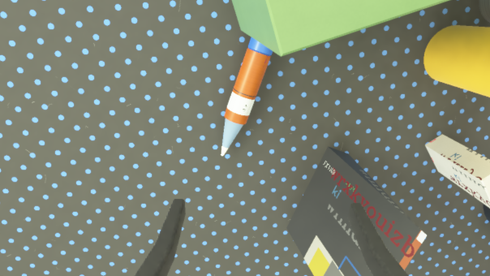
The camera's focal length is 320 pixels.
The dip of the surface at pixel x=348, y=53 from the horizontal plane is 0°.
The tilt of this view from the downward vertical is 23°.
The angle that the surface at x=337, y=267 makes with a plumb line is 11°.
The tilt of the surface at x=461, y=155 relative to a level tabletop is 90°.
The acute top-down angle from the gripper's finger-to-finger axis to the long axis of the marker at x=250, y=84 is 72°.
